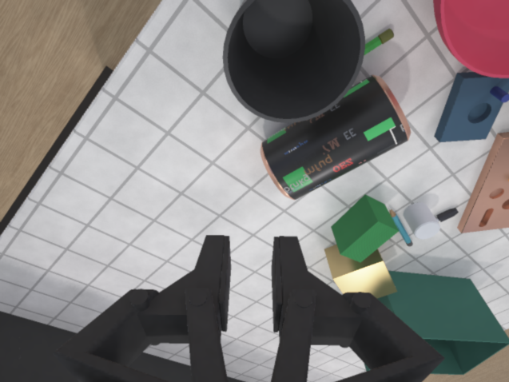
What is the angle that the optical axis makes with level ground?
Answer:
approximately 49 degrees
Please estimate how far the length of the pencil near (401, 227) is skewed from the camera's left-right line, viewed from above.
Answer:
approximately 56 degrees
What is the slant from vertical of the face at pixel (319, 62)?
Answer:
approximately 9 degrees
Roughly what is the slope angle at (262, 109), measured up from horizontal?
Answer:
approximately 80 degrees
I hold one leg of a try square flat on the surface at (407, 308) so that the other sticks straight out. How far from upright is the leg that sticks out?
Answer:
approximately 90 degrees
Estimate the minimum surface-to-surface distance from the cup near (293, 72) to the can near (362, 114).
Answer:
approximately 4 cm
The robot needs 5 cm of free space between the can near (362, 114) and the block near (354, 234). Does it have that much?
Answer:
yes
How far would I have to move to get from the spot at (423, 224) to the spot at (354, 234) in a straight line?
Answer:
approximately 8 cm
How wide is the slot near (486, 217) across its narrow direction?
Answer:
approximately 1 cm
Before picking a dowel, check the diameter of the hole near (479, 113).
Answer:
approximately 2 cm
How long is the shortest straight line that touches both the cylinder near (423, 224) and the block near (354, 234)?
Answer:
approximately 3 cm
